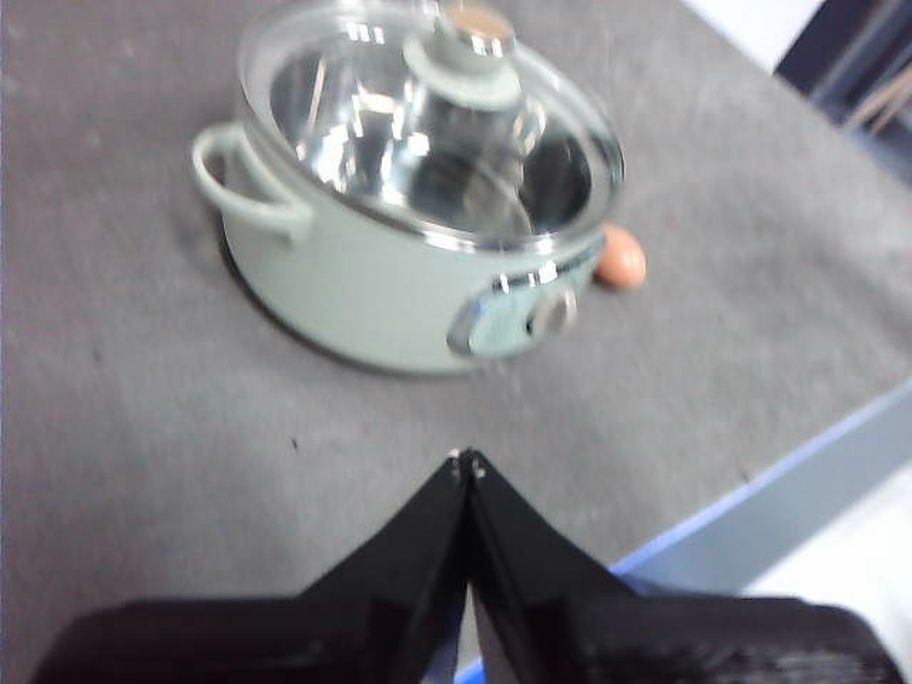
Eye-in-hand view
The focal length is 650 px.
How much farther forward along the gripper's pointing direction is the egg than the fingertips?
=> 42.5 cm
Would the gripper have to move left or right to meet the pot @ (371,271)?
=> left
If the end effector travels 14 cm straight along where it's pointed, does it stop short of the pot?
=> yes
How far sideways must you move the gripper to be aligned with the egg?
=> right: 13.1 cm
